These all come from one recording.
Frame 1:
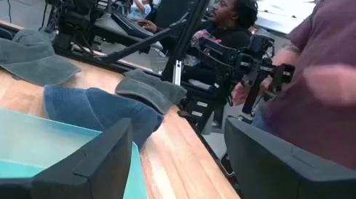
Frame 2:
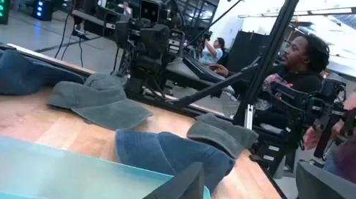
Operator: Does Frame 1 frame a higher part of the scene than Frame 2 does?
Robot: no
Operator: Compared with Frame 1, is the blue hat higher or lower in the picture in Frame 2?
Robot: lower
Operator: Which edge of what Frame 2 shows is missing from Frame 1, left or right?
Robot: left
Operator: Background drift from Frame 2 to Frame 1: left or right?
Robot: left
